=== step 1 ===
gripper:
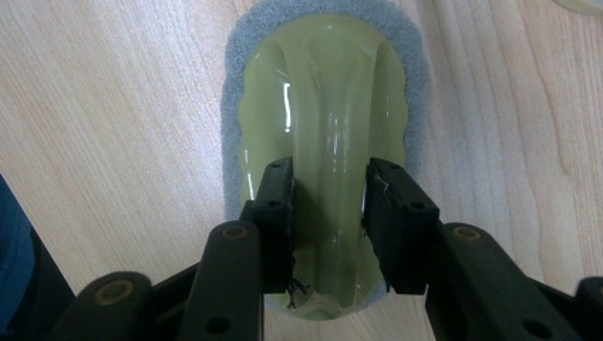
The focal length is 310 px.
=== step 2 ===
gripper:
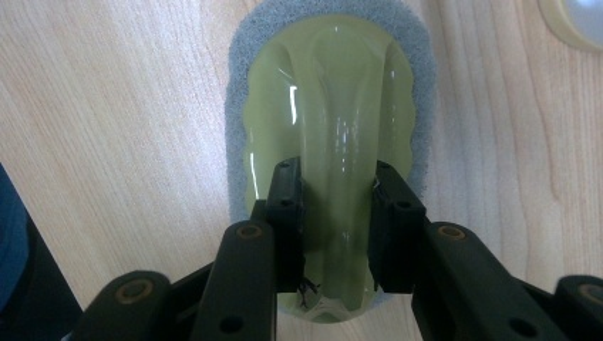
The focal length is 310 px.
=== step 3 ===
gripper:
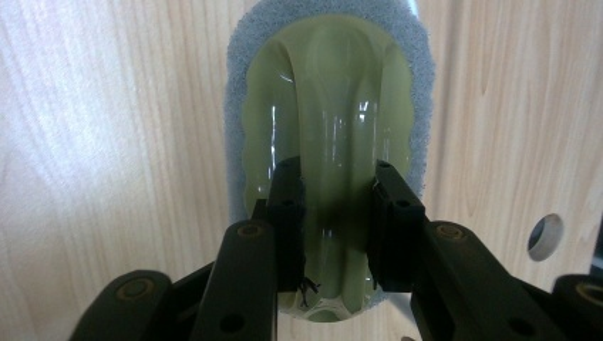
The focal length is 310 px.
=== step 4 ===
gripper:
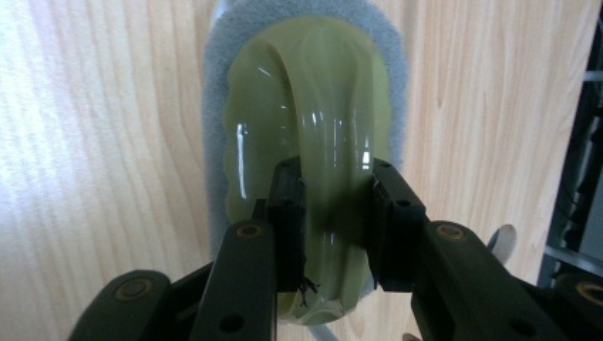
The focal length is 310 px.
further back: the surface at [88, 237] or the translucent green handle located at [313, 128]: The surface at [88, 237].
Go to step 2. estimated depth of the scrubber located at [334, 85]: 3.4 in.
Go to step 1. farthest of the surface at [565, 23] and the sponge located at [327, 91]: The surface at [565, 23].
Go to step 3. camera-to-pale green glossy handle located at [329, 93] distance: 3.4 in.
